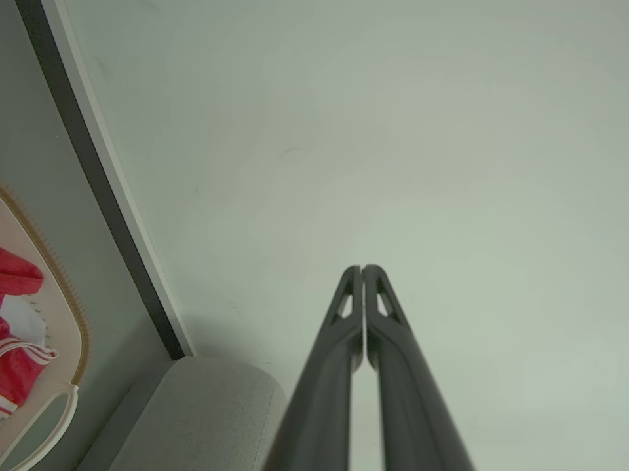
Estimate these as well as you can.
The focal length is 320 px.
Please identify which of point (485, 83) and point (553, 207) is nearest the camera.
Point (485, 83).

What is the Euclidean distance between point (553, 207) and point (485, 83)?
~26.1 cm.

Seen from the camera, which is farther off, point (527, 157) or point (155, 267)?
Point (155, 267).

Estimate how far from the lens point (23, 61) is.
~52.3 cm.

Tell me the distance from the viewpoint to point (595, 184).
~49.6 cm.

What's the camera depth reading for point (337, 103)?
~50.9 cm.

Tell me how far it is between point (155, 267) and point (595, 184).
~87.4 cm.

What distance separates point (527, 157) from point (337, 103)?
~32.8 cm.

